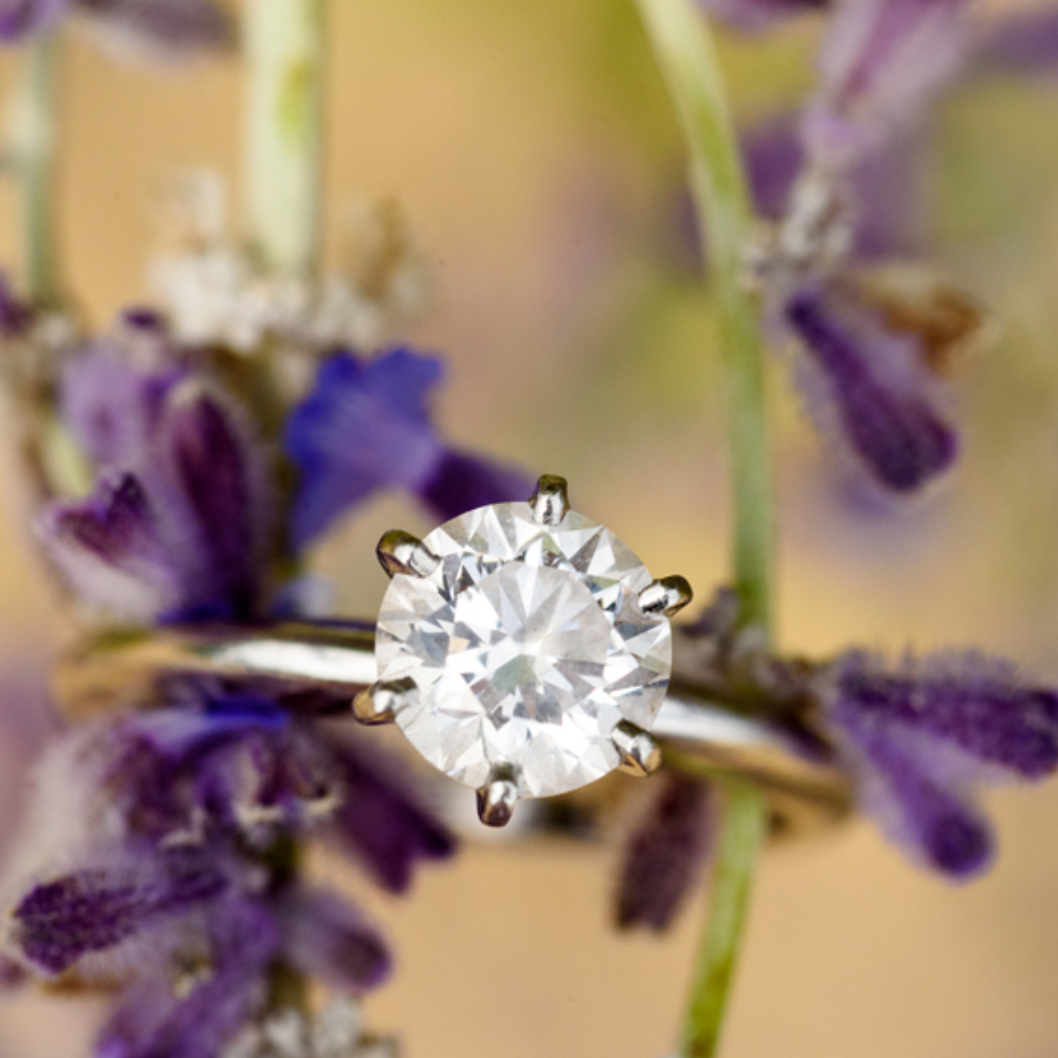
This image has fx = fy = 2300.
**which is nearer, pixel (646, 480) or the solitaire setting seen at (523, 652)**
solitaire setting seen at (523, 652)

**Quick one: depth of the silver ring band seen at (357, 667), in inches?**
2.1

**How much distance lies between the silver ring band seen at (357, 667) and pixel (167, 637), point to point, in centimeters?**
0.5

